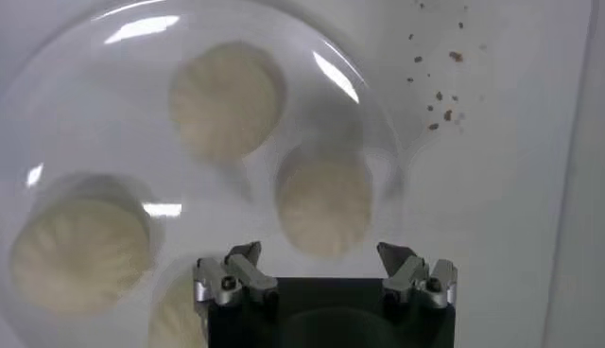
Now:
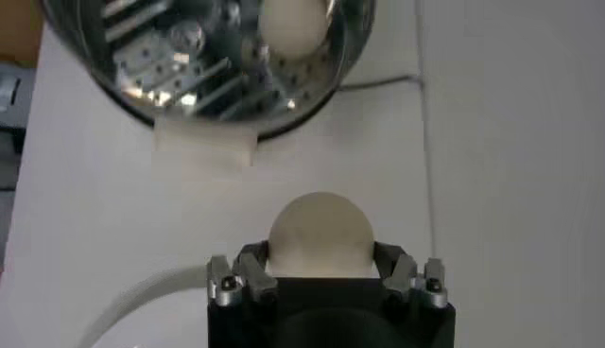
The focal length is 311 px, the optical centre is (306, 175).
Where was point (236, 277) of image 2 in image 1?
on the gripper
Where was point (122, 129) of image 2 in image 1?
out of view
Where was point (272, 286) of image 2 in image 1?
on the gripper
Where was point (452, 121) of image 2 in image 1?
out of view
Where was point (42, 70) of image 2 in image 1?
out of view
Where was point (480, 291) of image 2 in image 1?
out of view
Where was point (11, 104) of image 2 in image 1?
out of view
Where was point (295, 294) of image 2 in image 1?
on the gripper
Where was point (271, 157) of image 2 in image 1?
out of view
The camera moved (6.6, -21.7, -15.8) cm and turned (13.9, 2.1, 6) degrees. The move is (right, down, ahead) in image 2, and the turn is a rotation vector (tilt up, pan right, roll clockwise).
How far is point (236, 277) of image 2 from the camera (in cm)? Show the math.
In image 1: it moves with the camera, so can't triangulate
Depth by eye: about 16.1 cm
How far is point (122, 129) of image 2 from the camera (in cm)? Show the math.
In image 1: out of view, so can't triangulate
Depth by eye: about 44.5 cm
